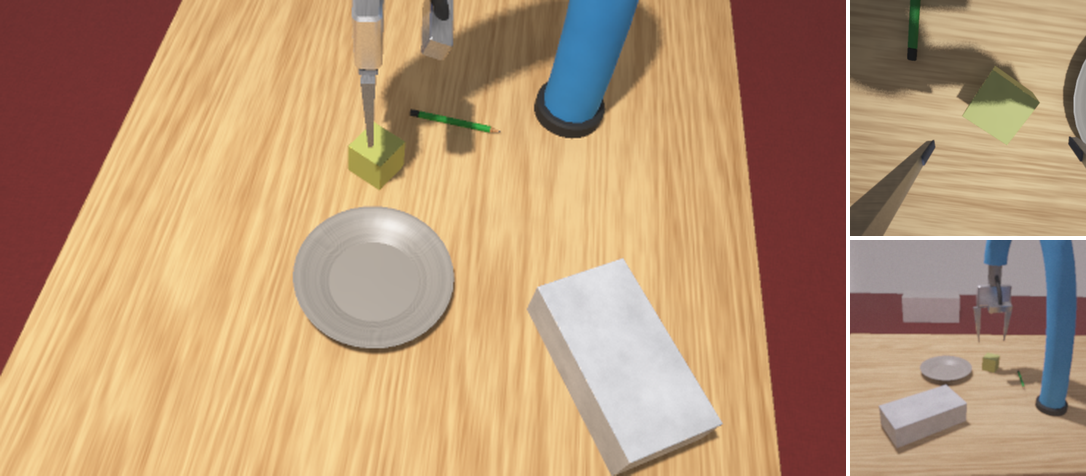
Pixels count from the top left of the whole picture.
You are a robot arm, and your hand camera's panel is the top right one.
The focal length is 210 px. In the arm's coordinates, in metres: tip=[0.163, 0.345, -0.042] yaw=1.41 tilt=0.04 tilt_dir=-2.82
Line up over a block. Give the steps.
Block: pixel (1001, 106)
Where the gripper would land: (1001, 116)
Offset right in the image ≈ 0.000 m
Offset up in the image ≈ 0.010 m
Image right, in the arm's axes = (cos(yaw), sin(yaw)) = (cos(1.41), sin(1.41)) = (0.160, 0.987)
Image up, in the arm's axes = (-sin(yaw), cos(yaw)) = (-0.987, 0.160)
Move = offset right · image right + offset up · image up = 0.000 · (0.160, 0.987) + 0.010 · (-0.987, 0.160) = (-0.010, 0.002) m
Target = tip + move = (0.163, 0.345) + (-0.010, 0.002) = (0.153, 0.347) m
Length of the move = √((-0.010)² + 0.002²) = 0.010 m
Already lined up (within 0.02 m)? 0.010 < 0.02, so yes
